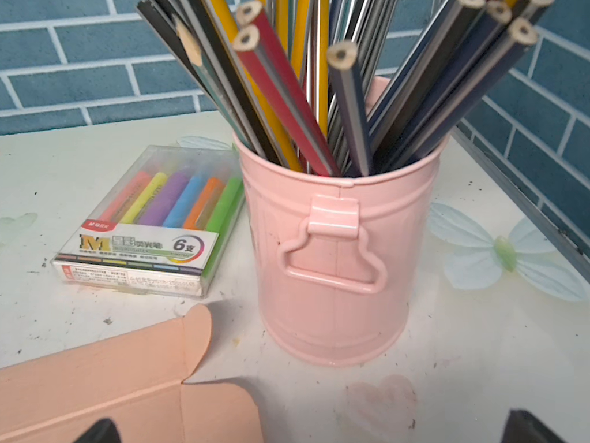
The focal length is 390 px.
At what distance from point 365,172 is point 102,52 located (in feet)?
1.31

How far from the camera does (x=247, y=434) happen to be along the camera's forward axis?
0.585ft

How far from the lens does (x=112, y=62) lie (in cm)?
43.1

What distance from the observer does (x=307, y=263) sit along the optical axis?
0.17 metres

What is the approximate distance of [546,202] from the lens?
36.4 cm

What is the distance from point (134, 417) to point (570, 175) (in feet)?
1.21

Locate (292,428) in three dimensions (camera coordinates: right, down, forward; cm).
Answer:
(-0.1, 9.3, 19.0)

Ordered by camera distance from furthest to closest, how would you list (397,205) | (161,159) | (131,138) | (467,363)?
1. (131,138)
2. (161,159)
3. (467,363)
4. (397,205)

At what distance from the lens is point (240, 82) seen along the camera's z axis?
0.456 feet

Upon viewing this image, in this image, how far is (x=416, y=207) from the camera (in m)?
0.16

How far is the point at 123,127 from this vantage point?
422 mm

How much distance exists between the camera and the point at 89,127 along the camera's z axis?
16.69 inches

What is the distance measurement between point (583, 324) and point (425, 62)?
206 mm

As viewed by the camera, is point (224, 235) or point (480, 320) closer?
point (480, 320)

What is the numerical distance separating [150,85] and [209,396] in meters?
0.36

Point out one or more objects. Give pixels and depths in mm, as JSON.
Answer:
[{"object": "highlighter pack", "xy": [150, 233], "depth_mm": 270}]

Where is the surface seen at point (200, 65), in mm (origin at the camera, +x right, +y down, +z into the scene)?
(-34, -53, 141)

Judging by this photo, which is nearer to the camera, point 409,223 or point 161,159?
point 409,223
